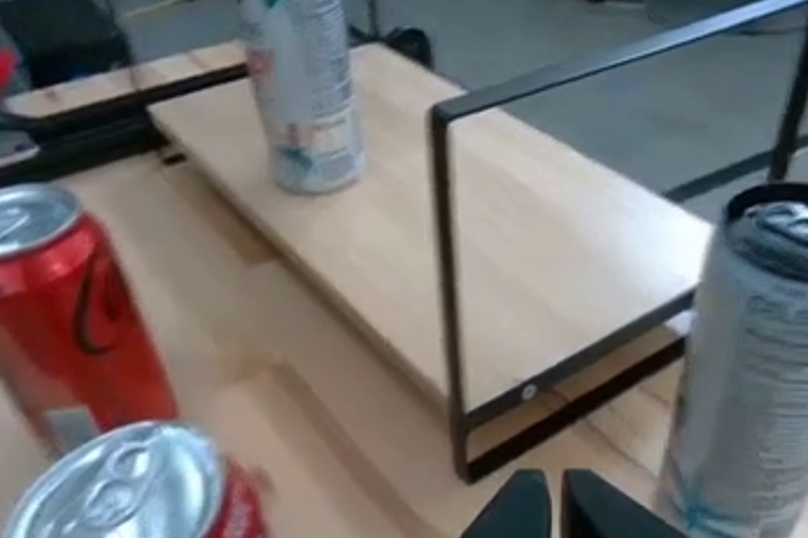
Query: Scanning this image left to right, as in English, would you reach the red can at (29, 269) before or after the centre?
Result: Before.
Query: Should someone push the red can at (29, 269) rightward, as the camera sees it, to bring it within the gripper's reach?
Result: Yes.
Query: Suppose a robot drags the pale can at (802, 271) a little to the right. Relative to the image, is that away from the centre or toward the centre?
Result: Away from the centre.
